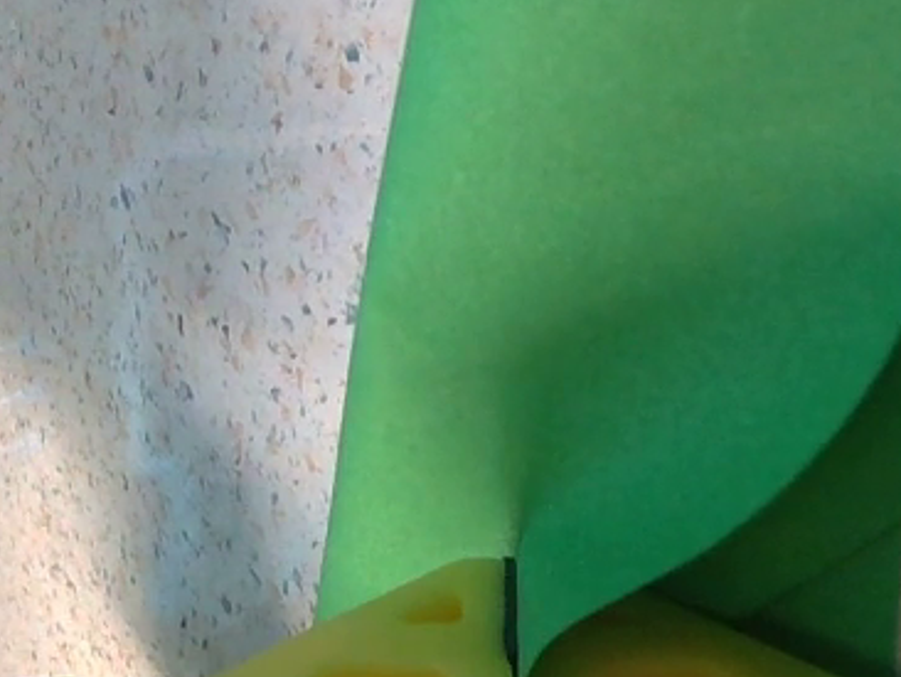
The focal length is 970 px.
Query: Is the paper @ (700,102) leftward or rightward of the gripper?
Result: right
